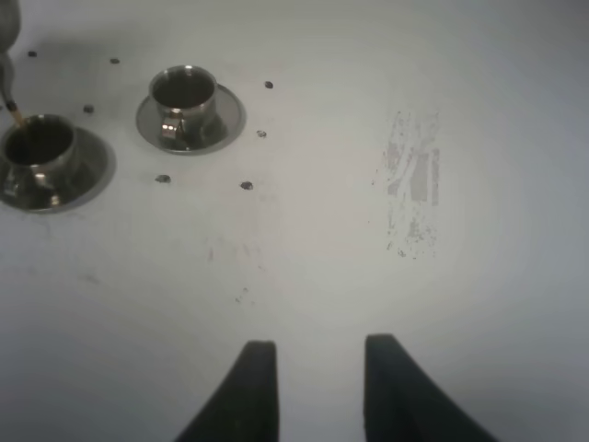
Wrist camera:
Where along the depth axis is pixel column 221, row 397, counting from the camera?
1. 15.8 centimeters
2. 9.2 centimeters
2. 9.2 centimeters
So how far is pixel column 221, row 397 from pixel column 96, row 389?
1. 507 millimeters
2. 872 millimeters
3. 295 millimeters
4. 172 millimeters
3. 295 millimeters
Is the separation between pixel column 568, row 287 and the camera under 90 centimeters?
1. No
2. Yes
2. Yes
